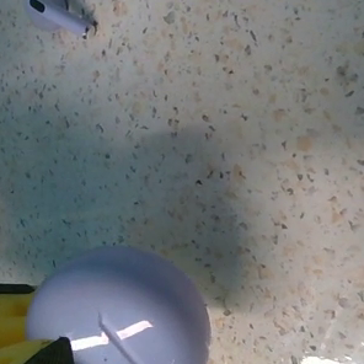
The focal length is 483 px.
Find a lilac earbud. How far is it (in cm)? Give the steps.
Location: (57, 7)
Edge pixels: (41, 26), (68, 2)
Size in the image = √((68 − 41)² + (26 − 2)²) = 36 px
Actual size ≈ 1.3 cm
Distance from the camera = focal length × actual size ÷ size in the image = 483 × 1.3 ÷ 36 = 17.4 cm
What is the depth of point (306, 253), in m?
0.130
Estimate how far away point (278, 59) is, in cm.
12.5
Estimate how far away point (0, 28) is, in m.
0.212
